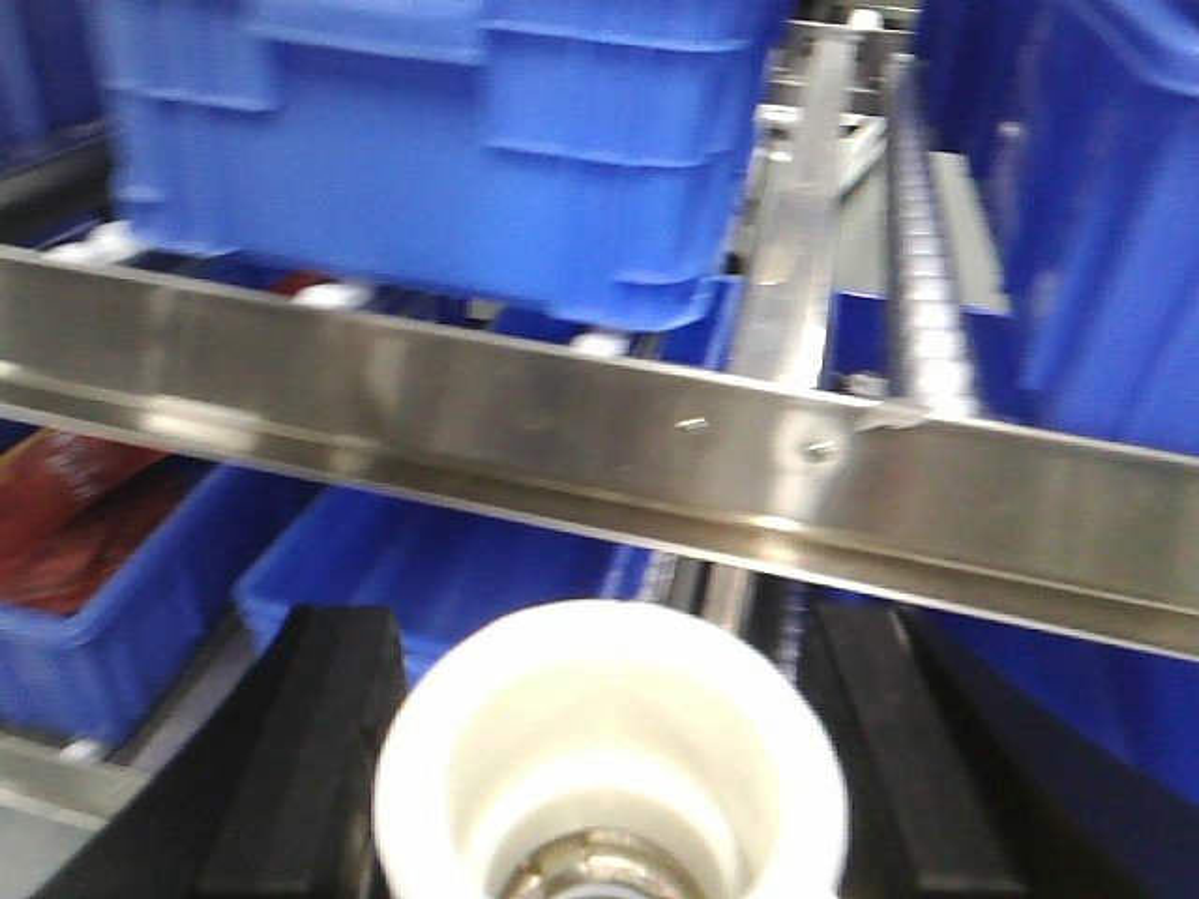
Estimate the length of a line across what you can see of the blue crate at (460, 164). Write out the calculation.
True size ≈ 29.9 cm
Endpoints: (122, 164), (742, 164)
Apparent size = 742 − 122 = 620 px
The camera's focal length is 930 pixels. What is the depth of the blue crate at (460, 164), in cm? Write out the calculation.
Distance from the camera = focal length × true size / apparent size = 930 × 29.9 / 620 = 44.9 cm
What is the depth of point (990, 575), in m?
0.41
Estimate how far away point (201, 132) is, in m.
0.41
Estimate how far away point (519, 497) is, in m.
0.45
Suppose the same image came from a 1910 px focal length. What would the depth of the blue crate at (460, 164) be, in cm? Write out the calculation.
Distance from the camera = focal length × true size / apparent size = 1910 × 29.9 / 620 = 92.1 cm
